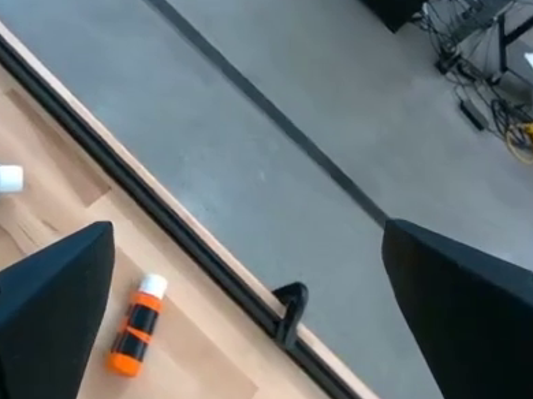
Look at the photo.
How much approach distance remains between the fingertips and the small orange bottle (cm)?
25.8 cm
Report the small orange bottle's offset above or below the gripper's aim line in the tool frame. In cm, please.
down 24.5 cm
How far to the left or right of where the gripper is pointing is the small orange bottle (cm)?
left 9.4 cm
